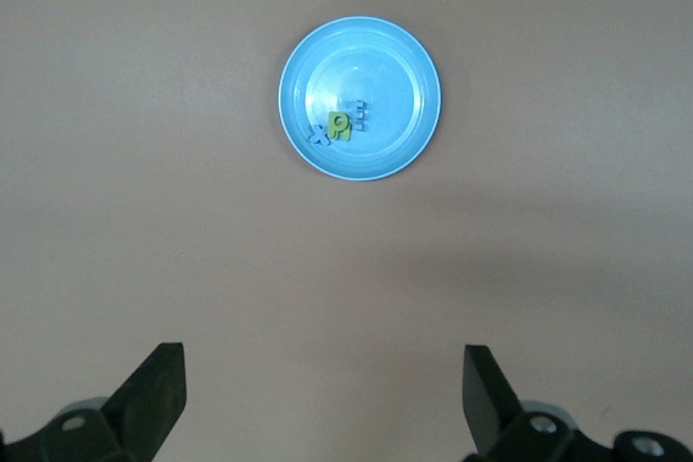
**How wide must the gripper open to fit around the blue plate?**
Approx. 20.1 centimeters

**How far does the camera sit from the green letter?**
Approx. 59.8 centimeters

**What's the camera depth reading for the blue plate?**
Approx. 59.3 centimeters

